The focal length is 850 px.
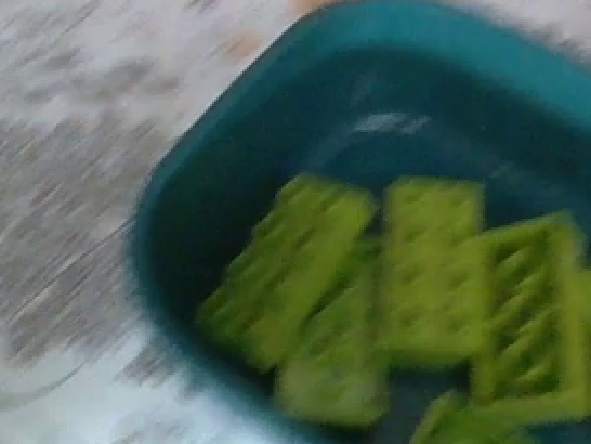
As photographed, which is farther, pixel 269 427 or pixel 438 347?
pixel 438 347

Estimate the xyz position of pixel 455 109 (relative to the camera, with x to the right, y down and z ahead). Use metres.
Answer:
(0.063, -0.045, 0.328)

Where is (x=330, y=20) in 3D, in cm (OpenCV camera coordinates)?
(1.2, -7.1, 29.4)

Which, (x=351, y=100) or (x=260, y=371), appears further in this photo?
(x=351, y=100)

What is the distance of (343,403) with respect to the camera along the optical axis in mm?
270

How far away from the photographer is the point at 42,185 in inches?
13.14

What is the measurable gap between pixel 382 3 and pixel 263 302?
11.4 centimetres

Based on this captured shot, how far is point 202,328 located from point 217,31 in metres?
0.149

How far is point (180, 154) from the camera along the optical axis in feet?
0.858

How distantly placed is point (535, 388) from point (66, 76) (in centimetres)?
22.7

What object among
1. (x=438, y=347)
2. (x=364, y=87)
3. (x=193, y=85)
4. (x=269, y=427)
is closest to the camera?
(x=269, y=427)

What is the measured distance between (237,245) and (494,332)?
0.311ft

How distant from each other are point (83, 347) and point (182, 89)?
0.380ft

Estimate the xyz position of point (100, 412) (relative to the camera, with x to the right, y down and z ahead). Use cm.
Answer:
(-6.2, 6.0, 29.0)

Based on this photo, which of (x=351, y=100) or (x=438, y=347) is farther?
(x=351, y=100)

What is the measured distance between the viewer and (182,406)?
290mm

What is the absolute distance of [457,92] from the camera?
12.64 inches

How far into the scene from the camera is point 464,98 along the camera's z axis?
1.057 feet

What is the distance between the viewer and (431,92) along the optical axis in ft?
1.071

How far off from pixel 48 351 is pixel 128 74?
0.123m

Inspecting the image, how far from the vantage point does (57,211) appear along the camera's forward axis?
1.077 feet

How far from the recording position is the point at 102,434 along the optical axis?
0.286 metres

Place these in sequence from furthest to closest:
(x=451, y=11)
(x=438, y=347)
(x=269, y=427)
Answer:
1. (x=451, y=11)
2. (x=438, y=347)
3. (x=269, y=427)
